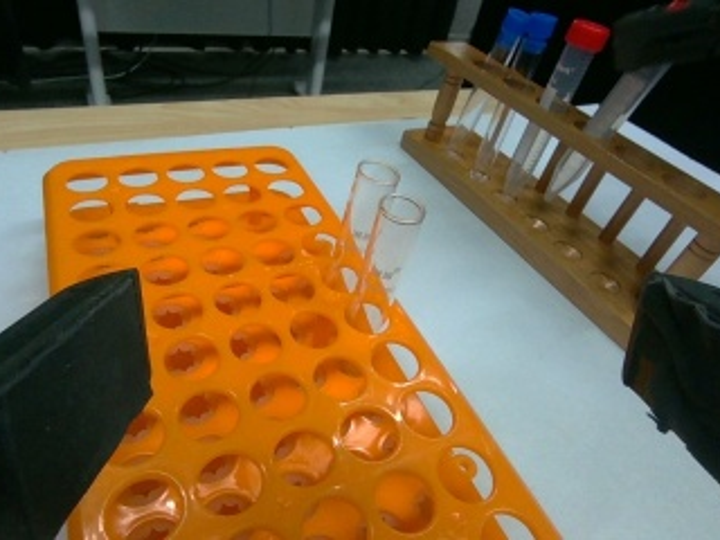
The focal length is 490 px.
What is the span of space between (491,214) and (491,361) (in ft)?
0.410

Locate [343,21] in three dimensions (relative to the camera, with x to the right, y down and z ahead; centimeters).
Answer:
(-7.9, -114.7, 224.6)

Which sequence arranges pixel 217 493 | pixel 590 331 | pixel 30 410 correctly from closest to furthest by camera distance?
pixel 30 410 < pixel 217 493 < pixel 590 331

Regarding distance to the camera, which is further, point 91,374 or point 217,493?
point 217,493

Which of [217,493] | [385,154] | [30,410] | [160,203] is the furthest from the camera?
[385,154]

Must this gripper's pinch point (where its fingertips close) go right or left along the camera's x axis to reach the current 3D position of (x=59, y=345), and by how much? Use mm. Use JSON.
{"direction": "left", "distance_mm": 43}

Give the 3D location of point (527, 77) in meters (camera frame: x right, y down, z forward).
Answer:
(0.112, -0.129, 0.331)

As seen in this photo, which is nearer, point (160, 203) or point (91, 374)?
point (91, 374)

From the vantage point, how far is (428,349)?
0.607ft

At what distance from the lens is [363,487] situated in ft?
0.464

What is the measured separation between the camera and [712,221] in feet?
0.762

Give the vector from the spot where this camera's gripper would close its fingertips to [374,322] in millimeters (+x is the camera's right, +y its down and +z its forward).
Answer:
(1, 12, 71)

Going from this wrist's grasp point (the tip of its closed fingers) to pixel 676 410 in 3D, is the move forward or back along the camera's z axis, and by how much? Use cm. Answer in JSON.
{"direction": "back", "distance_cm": 3.7}

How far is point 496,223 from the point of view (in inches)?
13.41

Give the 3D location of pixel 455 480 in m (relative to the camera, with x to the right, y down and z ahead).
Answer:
(0.032, 0.070, 0.163)

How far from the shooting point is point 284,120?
451 millimetres

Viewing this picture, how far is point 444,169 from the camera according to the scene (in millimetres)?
373

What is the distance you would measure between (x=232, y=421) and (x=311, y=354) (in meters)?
0.036

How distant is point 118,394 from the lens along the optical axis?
7.5 cm

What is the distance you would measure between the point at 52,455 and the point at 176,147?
315mm

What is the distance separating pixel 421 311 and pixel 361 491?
142 millimetres

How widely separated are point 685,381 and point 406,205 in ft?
0.342

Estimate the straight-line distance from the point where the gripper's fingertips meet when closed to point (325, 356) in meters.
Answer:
0.066

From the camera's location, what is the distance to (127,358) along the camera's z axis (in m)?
0.077

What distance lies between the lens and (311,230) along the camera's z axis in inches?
8.82

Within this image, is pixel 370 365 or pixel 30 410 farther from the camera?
pixel 370 365

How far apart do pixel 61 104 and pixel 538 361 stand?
1757 mm
